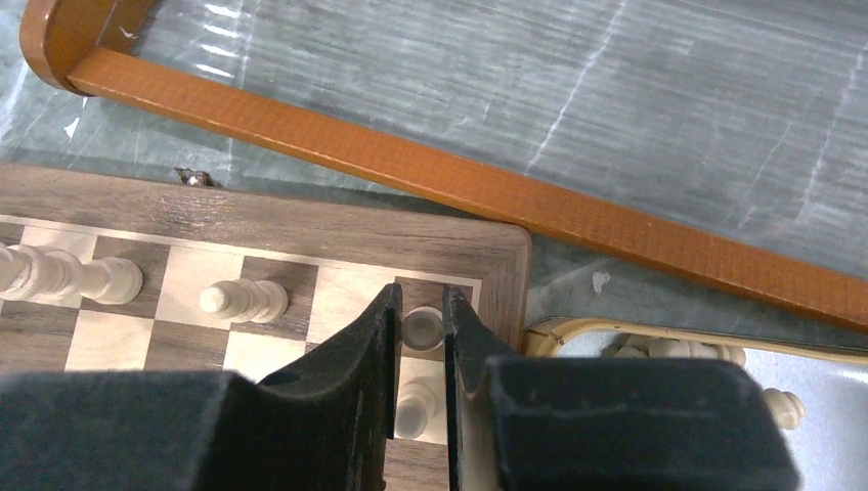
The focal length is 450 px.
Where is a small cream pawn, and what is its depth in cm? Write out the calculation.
Pixel: (240, 301)
Edges: (242, 322), (244, 280)
Size in pixels = √((244 - 242)² + (322 - 280)²) = 42 px
Real size ≈ 1.4 cm
Distance from the camera = focal length · real size / size in pixels = 450 · 1.4 / 42 = 15.0 cm
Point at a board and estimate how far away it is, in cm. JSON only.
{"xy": [71, 335], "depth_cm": 17.3}
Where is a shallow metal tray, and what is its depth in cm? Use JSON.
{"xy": [821, 373], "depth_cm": 19.0}
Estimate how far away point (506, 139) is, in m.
0.208
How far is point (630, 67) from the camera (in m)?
0.213
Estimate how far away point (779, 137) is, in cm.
20.8
